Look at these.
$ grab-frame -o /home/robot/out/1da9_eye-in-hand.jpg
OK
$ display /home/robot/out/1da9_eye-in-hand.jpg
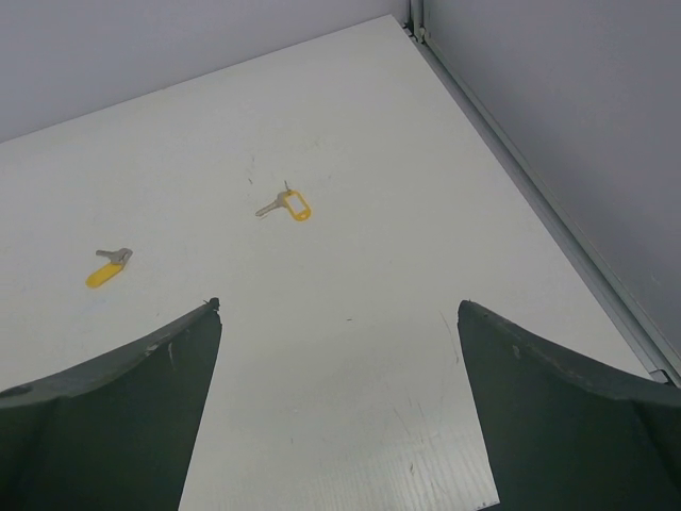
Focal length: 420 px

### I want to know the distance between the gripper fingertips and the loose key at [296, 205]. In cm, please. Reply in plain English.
Measured at the fingertips, my distance to the loose key at [296, 205] is 36.2cm.

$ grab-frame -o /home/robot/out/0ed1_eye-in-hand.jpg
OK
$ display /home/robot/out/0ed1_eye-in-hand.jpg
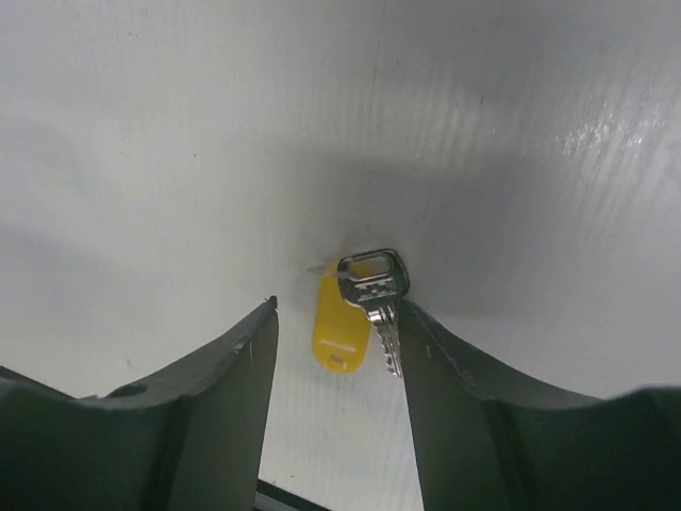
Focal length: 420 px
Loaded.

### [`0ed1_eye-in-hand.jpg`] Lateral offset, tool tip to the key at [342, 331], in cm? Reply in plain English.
In the left-right direction, the key at [342, 331] is displaced from the claw by 0.2cm to the right.

